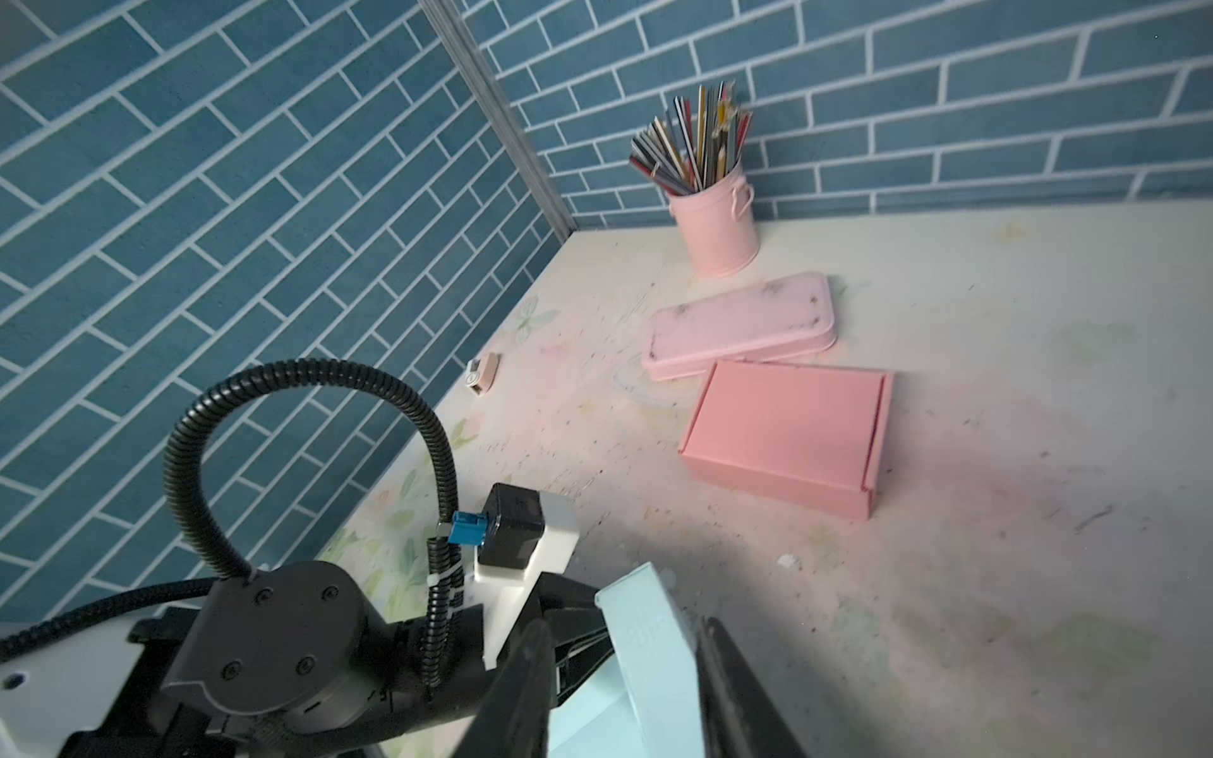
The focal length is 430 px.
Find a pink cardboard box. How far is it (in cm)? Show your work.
Position in the image: (785, 433)
Edges: (772, 497), (795, 365)
Apparent size = sqrt((795 - 772)**2 + (497 - 365)**2) = 134 px
True size ~ 11.1 cm
Depth = focal length * true size / apparent size = 430 * 11.1 / 134 = 35.6 cm
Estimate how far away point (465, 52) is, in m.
0.681
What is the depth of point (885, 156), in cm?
49.1
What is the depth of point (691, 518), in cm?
39.3
